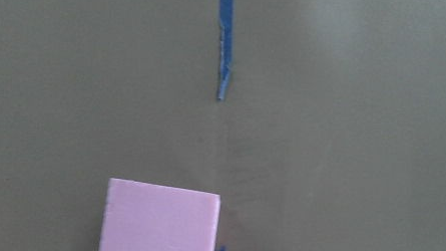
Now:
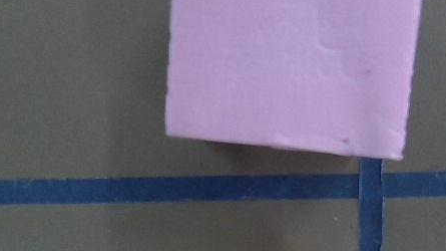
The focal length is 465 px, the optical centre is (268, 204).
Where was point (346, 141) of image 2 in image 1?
out of view
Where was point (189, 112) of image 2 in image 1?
out of view
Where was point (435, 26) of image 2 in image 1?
[253, 220]
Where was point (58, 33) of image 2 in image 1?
[48, 213]
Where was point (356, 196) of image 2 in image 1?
out of view
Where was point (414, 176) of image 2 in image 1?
out of view
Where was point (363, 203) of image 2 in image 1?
out of view
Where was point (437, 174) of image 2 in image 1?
out of view
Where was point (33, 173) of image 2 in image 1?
out of view
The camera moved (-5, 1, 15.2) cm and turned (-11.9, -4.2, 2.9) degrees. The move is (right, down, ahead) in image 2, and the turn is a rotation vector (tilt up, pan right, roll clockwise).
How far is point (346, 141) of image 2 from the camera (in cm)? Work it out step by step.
In image 1: out of view, so can't triangulate
Estimated depth ≈ 12.1 cm
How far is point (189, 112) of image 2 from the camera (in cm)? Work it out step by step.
In image 1: out of view, so can't triangulate
Estimated depth ≈ 11.9 cm
